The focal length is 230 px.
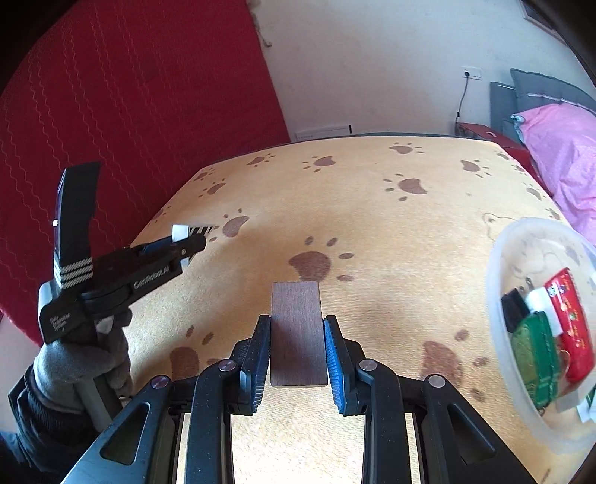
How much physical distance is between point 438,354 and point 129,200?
1.859ft

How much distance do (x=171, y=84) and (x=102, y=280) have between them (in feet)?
2.229

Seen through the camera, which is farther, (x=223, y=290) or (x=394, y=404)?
(x=223, y=290)

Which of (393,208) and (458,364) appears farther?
(393,208)

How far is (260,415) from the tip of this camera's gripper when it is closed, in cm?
7.8

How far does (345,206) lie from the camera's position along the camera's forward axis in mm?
269

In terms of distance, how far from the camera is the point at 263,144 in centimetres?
105.2

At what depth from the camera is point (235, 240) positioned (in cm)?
27.9

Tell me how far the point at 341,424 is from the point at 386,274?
127 mm

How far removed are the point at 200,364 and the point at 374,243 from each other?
19.8 centimetres

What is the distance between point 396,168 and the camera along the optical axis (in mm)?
304

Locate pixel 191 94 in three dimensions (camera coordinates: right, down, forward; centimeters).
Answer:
(-34.8, -54.6, 53.4)

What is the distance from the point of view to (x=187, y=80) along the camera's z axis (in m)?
0.501

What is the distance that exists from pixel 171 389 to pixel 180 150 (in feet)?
2.155

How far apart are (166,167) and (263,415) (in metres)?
0.586

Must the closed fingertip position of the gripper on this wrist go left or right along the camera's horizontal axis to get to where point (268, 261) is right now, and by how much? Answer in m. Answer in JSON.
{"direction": "left", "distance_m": 0.034}

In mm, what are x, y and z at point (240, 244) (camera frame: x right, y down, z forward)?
(-71, -22, 270)

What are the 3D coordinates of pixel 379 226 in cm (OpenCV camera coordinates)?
(8.5, -3.8, 23.1)

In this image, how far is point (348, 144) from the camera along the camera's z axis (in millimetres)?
408

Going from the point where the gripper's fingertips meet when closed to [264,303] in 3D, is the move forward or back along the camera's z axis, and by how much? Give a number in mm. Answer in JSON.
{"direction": "forward", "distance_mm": 74}

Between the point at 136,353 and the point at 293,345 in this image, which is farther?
the point at 136,353

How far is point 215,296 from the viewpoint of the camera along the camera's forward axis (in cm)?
22.4

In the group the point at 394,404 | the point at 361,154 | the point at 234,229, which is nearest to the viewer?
the point at 394,404

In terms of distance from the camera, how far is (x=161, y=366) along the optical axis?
179 mm

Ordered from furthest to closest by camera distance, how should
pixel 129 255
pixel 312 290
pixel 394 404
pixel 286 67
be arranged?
pixel 286 67
pixel 129 255
pixel 312 290
pixel 394 404

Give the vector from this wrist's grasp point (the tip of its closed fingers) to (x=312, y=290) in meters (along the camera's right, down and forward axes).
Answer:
(0.007, -0.020, 0.001)

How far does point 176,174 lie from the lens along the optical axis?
1.702 ft
